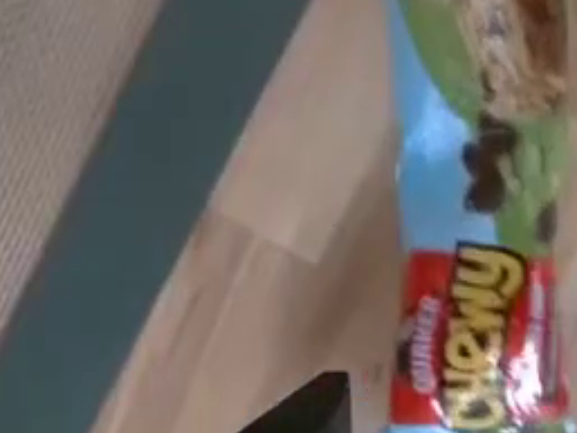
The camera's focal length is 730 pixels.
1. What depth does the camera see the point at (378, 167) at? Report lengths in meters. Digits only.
0.148
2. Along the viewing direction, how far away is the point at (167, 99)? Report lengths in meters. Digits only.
0.159
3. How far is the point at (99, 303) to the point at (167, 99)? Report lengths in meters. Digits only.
0.046
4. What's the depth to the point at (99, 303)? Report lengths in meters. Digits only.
0.163
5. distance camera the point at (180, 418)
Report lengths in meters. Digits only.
0.159
